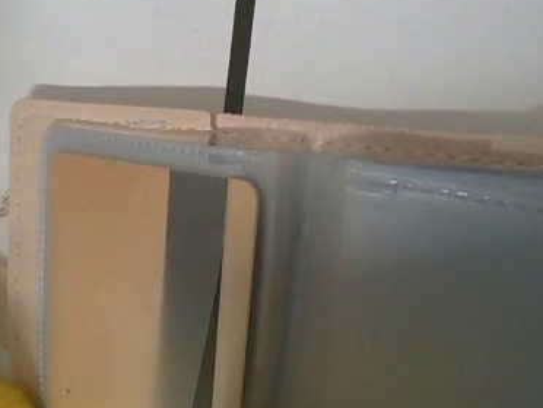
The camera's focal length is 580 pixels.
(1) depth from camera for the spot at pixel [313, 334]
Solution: About 3.3 inches.
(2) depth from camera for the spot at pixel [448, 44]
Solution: About 3.1 inches.
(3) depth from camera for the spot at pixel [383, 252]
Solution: About 3.1 inches.
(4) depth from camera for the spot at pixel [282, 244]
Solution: About 3.4 inches.
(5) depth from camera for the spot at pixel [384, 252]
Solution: About 3.1 inches.
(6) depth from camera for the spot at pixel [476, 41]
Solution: About 3.1 inches.
